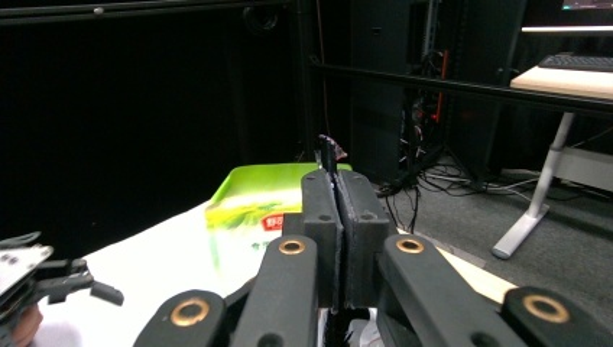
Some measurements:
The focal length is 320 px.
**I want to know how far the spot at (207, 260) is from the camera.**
Roughly 0.49 m.

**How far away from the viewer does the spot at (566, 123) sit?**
Roughly 1.27 m.

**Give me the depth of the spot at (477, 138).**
Roughly 1.62 m.

